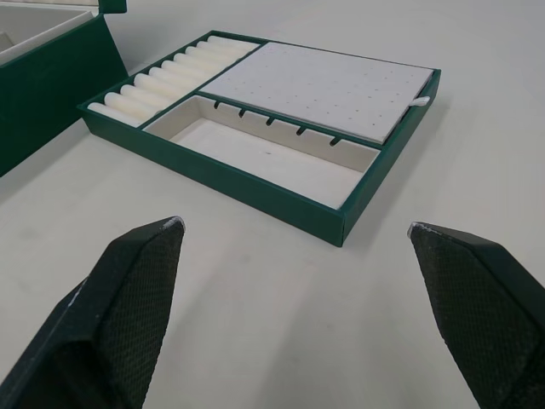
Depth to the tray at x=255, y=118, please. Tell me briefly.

Somewhere near 215 millimetres.

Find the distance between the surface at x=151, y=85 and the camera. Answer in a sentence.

I'd estimate 254 millimetres.

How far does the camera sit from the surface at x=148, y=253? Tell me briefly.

74 millimetres or so.

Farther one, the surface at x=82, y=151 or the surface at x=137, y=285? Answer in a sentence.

The surface at x=82, y=151 is further away.

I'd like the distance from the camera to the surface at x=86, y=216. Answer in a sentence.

I'd estimate 192 millimetres.

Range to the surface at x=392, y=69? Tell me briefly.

About 230 millimetres.

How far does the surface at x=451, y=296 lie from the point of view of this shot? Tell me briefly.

81 millimetres.

